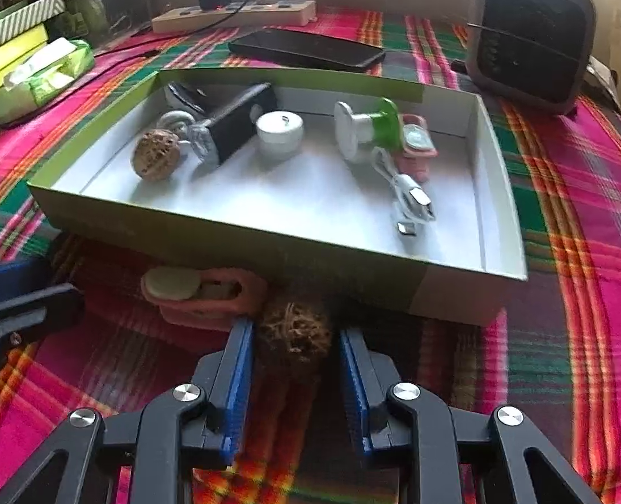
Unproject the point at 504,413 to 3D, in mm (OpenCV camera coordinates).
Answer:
(47, 39, 68)

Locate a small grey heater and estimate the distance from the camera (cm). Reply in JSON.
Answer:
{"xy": [532, 34], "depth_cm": 20.5}

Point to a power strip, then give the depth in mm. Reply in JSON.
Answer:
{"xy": [241, 18], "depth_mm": 406}

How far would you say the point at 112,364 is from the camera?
0.125 meters

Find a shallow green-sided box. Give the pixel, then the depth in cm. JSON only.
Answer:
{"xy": [271, 249], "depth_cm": 12.4}

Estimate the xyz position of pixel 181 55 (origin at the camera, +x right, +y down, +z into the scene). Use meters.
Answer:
(-0.150, -0.231, 0.344)

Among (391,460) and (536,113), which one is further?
(536,113)

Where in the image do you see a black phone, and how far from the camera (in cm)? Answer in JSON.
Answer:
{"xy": [305, 50], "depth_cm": 30.2}

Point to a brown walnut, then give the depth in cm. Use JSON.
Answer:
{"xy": [155, 155], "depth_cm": 17.6}

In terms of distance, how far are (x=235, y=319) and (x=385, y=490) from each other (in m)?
0.081

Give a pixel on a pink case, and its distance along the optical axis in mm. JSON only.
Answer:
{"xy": [203, 297], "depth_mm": 123}

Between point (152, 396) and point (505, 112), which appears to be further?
point (505, 112)

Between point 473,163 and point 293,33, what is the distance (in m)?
0.274

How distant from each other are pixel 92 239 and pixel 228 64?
9.25 inches

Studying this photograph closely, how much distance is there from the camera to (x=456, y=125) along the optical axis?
0.211 m

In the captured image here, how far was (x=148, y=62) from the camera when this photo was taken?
342 millimetres

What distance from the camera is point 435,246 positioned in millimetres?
160

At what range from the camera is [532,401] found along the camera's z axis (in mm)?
112

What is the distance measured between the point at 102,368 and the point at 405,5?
0.621 meters

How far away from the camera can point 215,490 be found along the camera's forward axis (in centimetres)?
9.6

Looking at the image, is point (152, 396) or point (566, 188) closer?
point (152, 396)

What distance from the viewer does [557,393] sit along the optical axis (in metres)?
0.112

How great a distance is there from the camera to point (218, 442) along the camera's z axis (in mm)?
68
